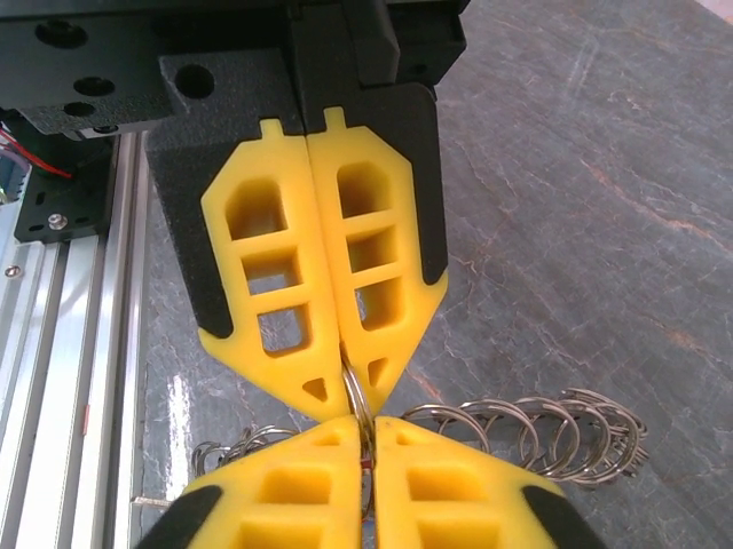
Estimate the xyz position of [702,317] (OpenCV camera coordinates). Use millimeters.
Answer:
(236, 33, 315)

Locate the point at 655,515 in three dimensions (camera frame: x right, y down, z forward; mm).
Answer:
(156, 134, 243)

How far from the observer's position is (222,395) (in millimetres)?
285

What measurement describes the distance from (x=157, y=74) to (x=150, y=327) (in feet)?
0.879

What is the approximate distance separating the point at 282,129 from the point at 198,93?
17mm

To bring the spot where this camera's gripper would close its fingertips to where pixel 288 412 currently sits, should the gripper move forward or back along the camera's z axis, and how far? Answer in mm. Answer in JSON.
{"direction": "forward", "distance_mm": 184}

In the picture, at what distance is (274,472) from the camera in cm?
7.1

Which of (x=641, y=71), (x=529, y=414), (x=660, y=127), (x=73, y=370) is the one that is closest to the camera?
(x=529, y=414)

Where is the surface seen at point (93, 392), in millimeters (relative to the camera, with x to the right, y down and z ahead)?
(-180, 79, 287)

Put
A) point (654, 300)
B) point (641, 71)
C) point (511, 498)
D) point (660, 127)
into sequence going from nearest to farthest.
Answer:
point (511, 498) → point (654, 300) → point (660, 127) → point (641, 71)

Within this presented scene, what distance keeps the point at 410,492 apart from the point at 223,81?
0.242ft

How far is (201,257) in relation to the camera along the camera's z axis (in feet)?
0.261

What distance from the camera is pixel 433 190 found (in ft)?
0.303

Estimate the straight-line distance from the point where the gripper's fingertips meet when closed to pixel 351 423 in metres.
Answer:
0.011

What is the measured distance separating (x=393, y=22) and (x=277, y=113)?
4.7cm

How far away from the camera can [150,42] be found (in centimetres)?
7.6

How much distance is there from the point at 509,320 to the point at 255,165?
10.59 inches

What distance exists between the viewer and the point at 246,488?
6.4cm

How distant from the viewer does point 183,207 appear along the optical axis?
7.7 cm

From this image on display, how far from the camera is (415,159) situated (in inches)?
3.52

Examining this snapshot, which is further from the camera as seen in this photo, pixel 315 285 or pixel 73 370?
pixel 73 370

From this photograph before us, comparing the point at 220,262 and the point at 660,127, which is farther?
the point at 660,127

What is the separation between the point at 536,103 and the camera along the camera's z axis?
466 millimetres

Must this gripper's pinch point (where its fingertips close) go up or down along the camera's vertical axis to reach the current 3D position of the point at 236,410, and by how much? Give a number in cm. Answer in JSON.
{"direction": "down", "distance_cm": 5.2}

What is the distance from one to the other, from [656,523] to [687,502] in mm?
23

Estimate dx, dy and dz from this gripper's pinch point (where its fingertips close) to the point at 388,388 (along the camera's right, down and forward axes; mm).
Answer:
(4, -9, 7)

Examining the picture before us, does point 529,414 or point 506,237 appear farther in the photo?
point 506,237
